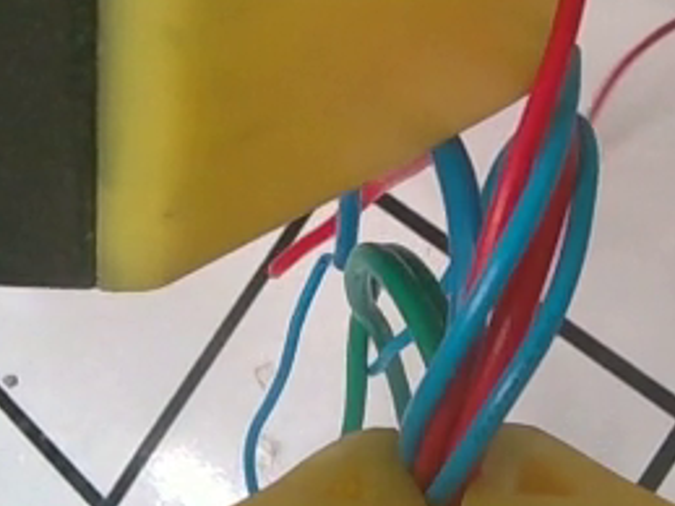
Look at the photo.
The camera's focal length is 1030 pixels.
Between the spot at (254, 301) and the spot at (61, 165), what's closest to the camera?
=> spot at (61, 165)
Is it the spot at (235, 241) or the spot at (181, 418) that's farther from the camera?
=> spot at (181, 418)
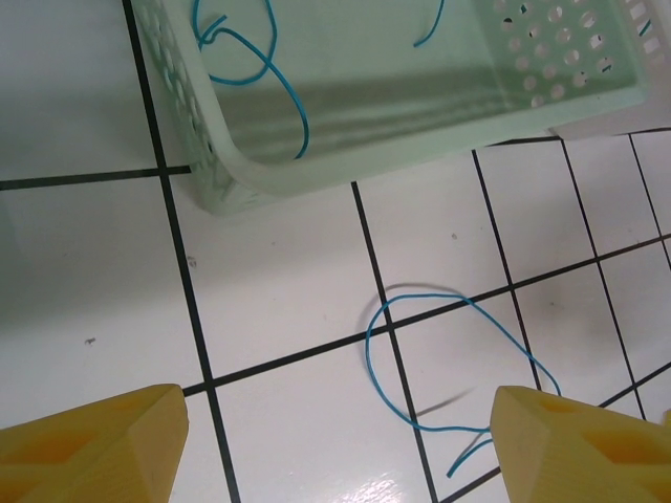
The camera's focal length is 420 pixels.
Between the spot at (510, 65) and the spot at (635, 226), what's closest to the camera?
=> spot at (510, 65)
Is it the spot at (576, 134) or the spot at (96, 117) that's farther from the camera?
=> spot at (576, 134)
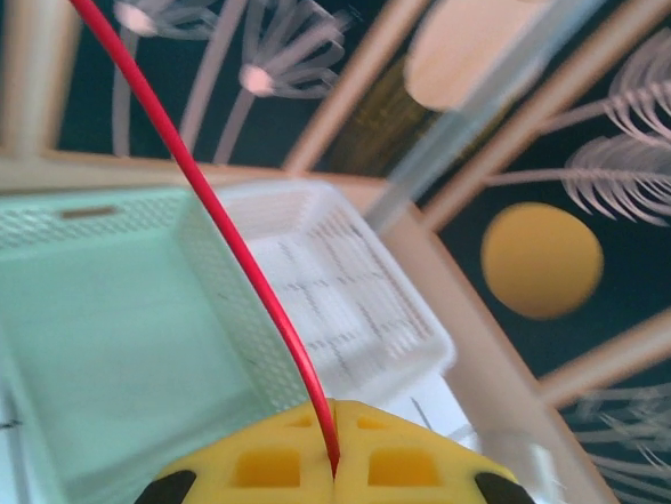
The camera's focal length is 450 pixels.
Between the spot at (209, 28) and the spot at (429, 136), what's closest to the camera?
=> spot at (209, 28)
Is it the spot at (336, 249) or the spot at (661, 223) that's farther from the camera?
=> spot at (336, 249)
